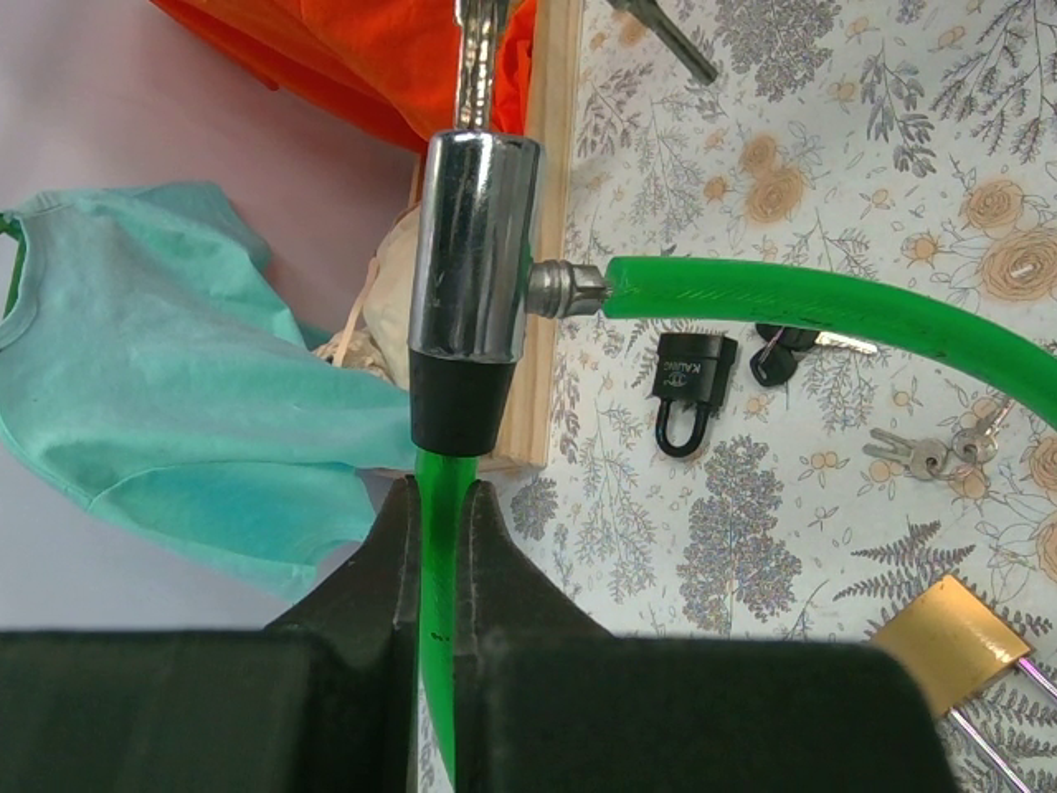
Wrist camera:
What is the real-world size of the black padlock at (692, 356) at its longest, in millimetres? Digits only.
85
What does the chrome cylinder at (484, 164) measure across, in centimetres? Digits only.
2.0
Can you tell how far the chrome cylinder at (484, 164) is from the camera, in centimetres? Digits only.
11.8
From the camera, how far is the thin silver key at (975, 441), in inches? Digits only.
14.3
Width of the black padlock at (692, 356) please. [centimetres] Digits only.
5.1
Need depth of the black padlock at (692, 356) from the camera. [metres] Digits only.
0.498
